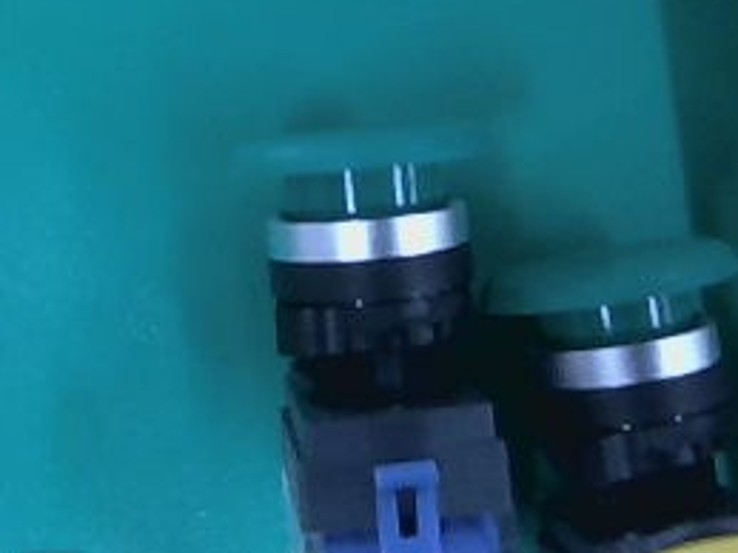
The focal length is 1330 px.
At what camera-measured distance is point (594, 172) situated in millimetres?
221

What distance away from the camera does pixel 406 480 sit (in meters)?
0.183

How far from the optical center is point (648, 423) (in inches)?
7.53

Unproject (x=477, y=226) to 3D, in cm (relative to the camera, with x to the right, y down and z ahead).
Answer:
(1.8, -0.8, 21.9)

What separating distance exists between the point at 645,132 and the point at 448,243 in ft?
0.176

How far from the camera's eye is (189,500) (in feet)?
0.703

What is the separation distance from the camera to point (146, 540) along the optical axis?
214 mm

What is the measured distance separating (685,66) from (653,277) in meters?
0.046

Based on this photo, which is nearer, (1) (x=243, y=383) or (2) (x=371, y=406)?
(2) (x=371, y=406)

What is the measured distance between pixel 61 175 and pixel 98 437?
0.137 feet

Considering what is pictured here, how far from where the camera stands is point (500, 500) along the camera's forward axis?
185mm

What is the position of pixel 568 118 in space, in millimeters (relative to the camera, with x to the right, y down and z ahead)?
(33, -26, 220)

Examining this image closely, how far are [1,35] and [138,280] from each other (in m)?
0.045

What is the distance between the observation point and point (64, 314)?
0.689ft

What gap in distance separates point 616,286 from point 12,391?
0.309 ft

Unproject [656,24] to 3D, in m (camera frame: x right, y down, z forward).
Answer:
(0.048, -0.042, 0.221)

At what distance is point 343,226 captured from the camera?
181mm

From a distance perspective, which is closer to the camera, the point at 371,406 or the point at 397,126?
the point at 371,406

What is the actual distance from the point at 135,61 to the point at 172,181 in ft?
0.066

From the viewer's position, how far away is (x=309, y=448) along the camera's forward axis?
7.20 inches
